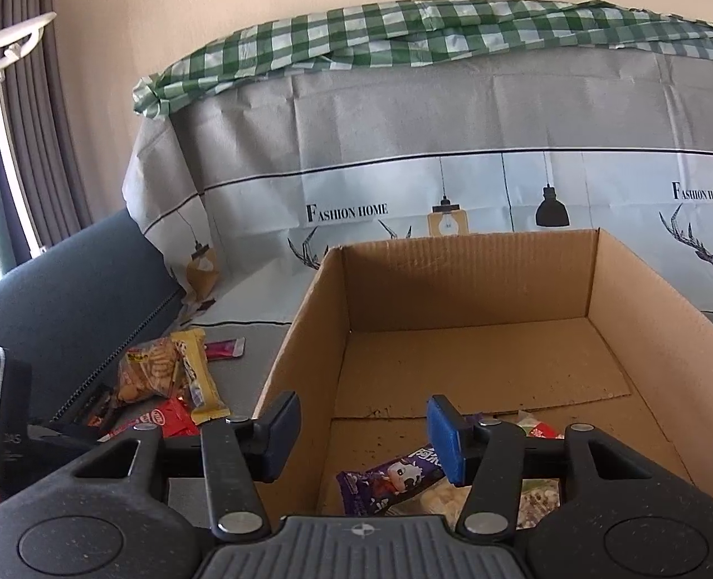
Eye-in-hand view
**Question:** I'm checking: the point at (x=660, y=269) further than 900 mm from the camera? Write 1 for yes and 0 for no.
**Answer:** 0

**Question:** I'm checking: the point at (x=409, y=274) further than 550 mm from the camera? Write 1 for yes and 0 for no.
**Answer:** 0

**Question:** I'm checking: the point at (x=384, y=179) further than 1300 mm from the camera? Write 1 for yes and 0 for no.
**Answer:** 0

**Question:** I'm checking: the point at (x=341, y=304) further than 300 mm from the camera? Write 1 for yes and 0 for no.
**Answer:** 1

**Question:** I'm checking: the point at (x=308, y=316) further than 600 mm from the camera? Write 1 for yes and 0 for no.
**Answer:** 0

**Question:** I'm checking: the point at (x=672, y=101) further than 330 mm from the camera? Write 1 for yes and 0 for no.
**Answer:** 1

